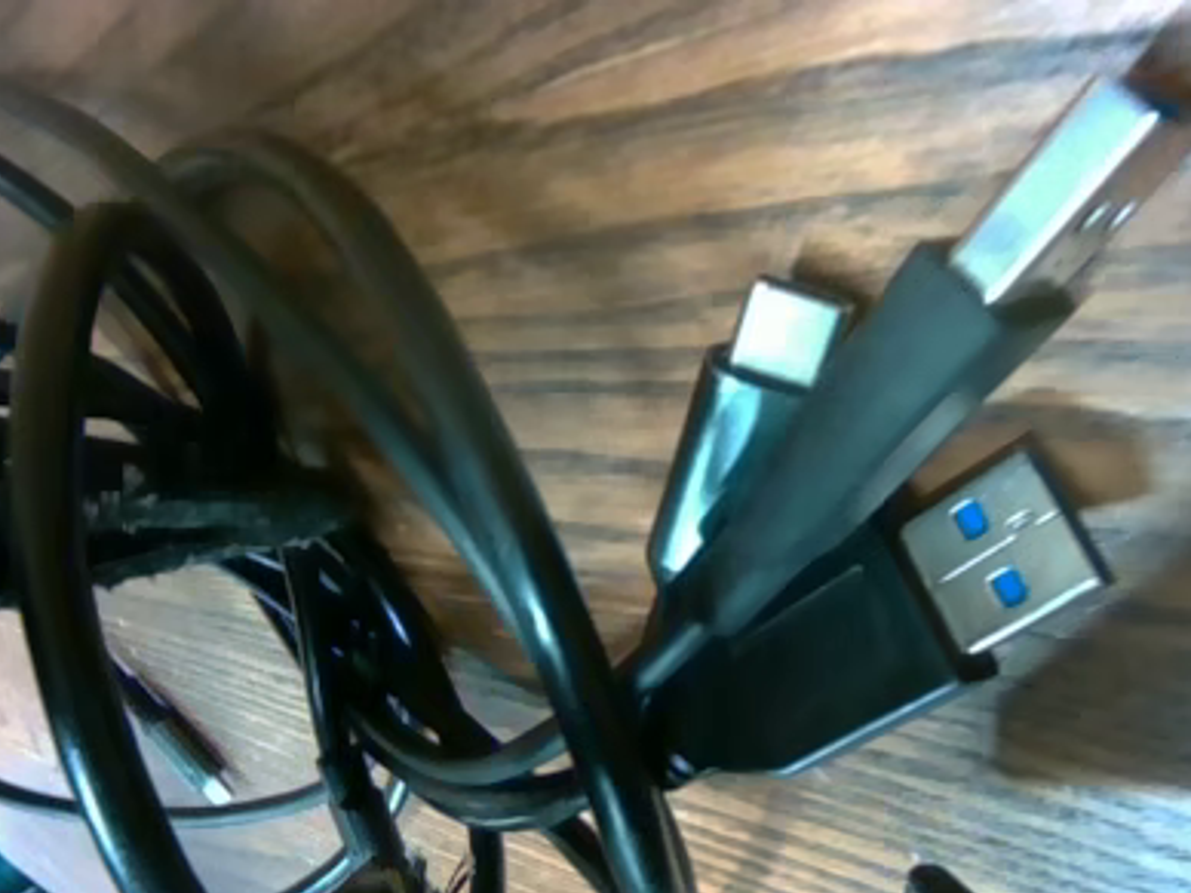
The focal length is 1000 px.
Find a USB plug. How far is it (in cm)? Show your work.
Position in the image: (999, 547)
Endpoints: (928, 590), (1070, 511)
Apparent size = √((1070 − 928)² + (590 − 511)²) = 162 px
Physical size ≈ 1.3 cm
Distance = focal length × physical size ÷ apparent size = 1000 × 1.3 ÷ 162 = 8.0 cm
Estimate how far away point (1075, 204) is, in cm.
6.2
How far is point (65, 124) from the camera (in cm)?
12.2
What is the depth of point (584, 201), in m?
0.091
